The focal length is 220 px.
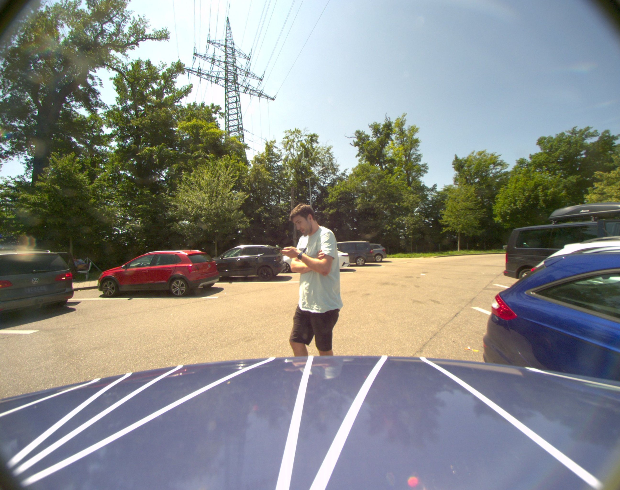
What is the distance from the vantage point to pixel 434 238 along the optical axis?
3365 cm

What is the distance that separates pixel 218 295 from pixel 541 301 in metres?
7.81

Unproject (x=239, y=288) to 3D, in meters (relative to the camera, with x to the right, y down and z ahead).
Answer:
(-2.87, 1.64, 8.70)

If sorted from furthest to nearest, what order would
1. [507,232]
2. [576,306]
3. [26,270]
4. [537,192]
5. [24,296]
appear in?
[507,232] → [537,192] → [26,270] → [24,296] → [576,306]

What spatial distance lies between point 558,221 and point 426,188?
1248 inches

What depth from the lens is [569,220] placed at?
19.3 feet

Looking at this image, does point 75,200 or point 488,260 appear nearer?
point 75,200

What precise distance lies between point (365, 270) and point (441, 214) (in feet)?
90.1

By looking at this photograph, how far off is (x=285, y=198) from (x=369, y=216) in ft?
37.4

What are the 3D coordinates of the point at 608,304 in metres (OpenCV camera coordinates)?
(1.70, 0.33, 1.24)

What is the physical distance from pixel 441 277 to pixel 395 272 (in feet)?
8.18

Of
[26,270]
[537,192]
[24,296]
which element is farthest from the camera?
[537,192]

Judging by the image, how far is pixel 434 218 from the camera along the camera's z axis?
33.4 m

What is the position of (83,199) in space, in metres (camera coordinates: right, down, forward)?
(-12.36, -2.58, 11.83)

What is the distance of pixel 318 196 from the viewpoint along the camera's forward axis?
2999 cm

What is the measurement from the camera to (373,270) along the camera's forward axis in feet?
43.0

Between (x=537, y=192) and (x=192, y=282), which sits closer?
(x=192, y=282)

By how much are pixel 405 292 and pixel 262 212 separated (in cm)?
1941

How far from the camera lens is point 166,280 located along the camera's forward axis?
6.85 meters

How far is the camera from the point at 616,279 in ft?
4.29

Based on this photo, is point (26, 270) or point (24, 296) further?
point (26, 270)

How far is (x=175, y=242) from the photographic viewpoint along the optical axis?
1999cm

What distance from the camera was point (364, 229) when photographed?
27.0m
